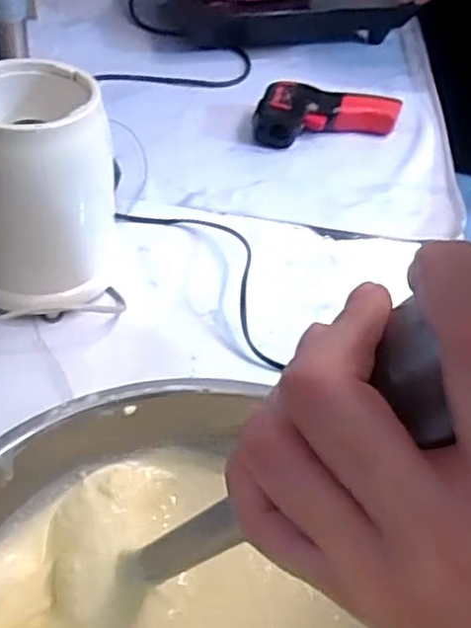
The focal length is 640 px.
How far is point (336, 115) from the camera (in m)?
0.733
